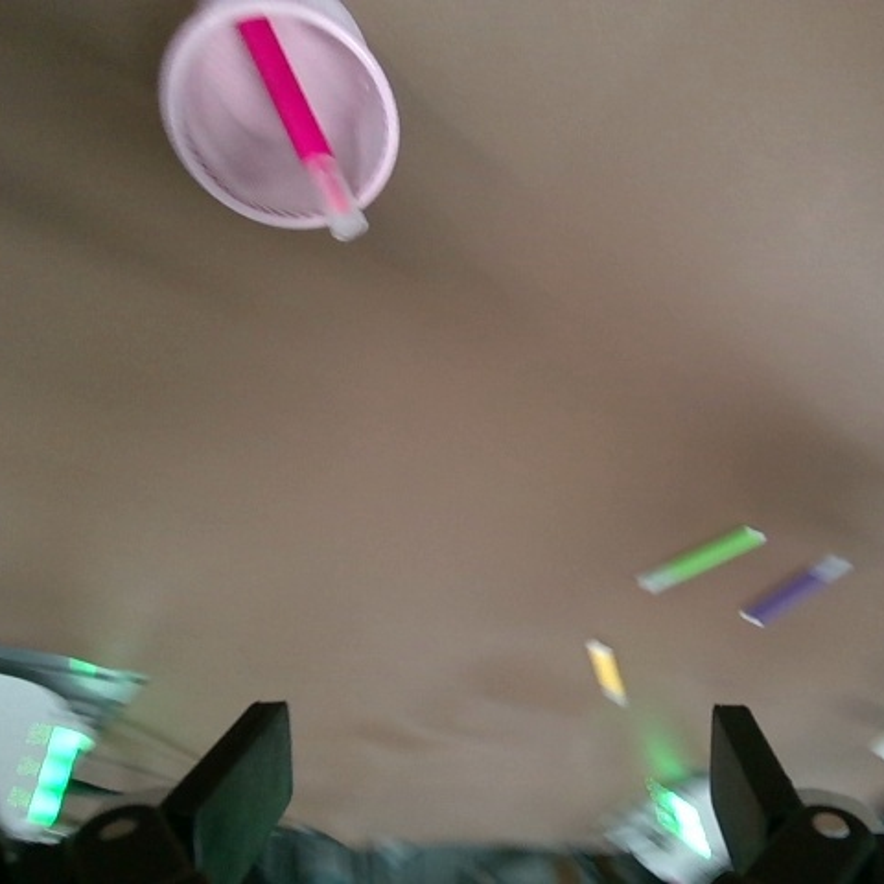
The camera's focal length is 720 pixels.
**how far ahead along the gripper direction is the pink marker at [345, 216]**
Close to 17.0 centimeters.

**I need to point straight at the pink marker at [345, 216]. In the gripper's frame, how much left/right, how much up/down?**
It's 8.2 centimeters left and 15.3 centimeters up in the gripper's frame.

